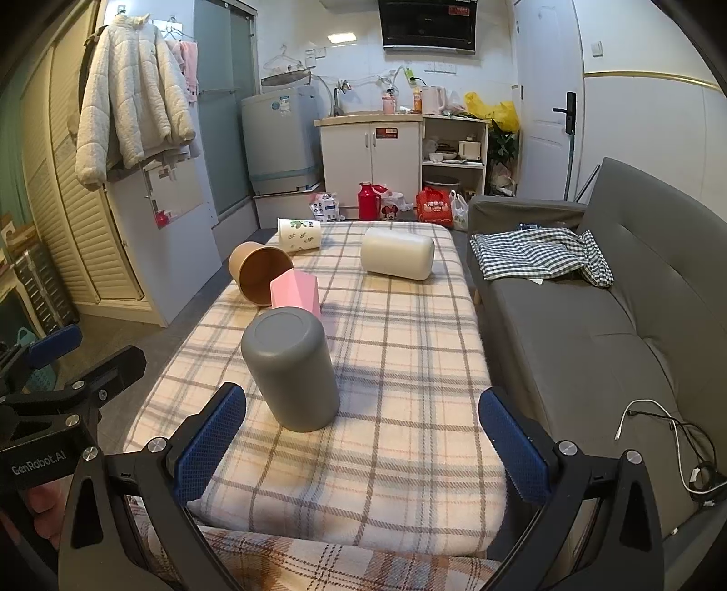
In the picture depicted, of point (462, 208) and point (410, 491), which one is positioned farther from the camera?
point (462, 208)

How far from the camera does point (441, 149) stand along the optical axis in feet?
6.124

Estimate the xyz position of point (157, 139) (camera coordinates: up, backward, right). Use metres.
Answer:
(0.677, -0.758, -0.841)

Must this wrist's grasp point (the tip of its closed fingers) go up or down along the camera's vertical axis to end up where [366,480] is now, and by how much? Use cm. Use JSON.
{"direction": "down", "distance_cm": 10.9}

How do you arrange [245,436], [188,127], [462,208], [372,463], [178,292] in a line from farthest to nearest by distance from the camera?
[462,208] > [178,292] > [188,127] > [245,436] > [372,463]

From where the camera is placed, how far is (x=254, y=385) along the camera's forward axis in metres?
0.285

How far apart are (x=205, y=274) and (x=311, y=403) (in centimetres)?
156.3

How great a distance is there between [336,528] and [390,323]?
0.250 meters

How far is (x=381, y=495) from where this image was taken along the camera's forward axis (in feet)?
0.621

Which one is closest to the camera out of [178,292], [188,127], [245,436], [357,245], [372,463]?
[372,463]

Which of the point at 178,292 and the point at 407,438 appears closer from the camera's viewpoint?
the point at 407,438

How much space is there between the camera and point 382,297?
1.322 feet

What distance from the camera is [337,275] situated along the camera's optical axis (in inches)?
18.08

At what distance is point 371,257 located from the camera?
41.9 centimetres

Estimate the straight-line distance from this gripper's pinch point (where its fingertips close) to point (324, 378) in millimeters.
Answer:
100

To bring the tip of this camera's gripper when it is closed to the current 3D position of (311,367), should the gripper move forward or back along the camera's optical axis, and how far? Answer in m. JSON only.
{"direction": "forward", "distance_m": 0.073}

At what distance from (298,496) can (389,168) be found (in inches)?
78.24

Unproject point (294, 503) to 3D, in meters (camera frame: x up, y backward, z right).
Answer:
(-0.157, -0.178, -0.055)

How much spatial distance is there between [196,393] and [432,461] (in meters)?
0.264

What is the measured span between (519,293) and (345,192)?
1.590m

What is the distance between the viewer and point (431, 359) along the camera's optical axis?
304mm

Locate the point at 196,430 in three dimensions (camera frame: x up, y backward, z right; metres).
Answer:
(-0.039, -0.069, -0.052)

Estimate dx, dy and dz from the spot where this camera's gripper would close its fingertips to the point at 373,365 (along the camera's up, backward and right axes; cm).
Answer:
(-3.0, -17.4, 1.0)

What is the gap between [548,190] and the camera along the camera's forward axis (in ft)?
4.464

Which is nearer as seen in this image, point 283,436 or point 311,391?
point 311,391

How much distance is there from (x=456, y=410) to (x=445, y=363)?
0.202ft

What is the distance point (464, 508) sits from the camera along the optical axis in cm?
16.9
